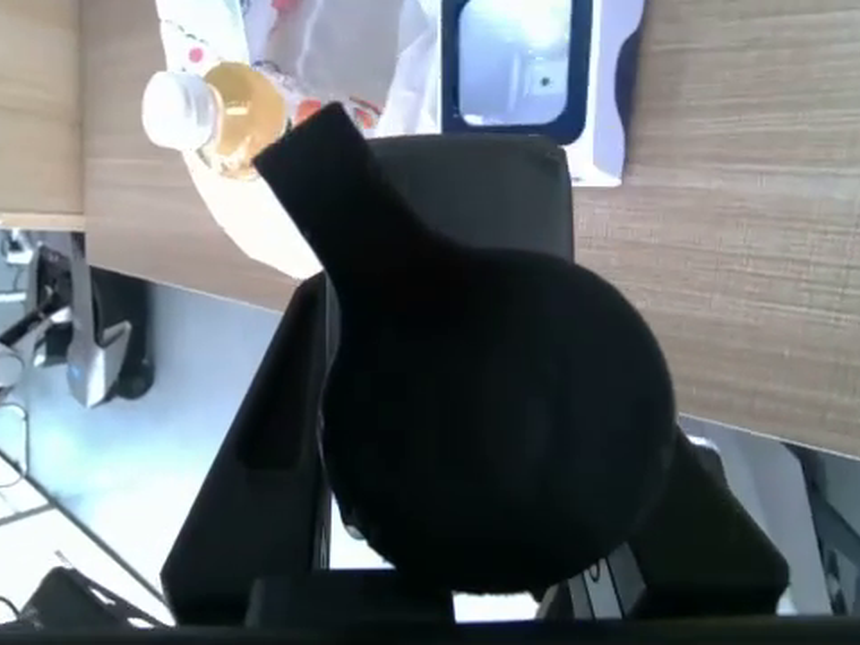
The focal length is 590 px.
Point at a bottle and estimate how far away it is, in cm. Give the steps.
Location: (221, 113)
Endpoints: (207, 164), (252, 68)
Apparent size = sqrt((252 - 207)^2 + (164 - 68)^2) = 106 px
True size: about 6.2 cm
Depth = focal length * true size / apparent size = 590 * 6.2 / 106 = 34.5 cm
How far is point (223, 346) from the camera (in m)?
1.78
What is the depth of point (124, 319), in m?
1.86
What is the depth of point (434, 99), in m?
0.36
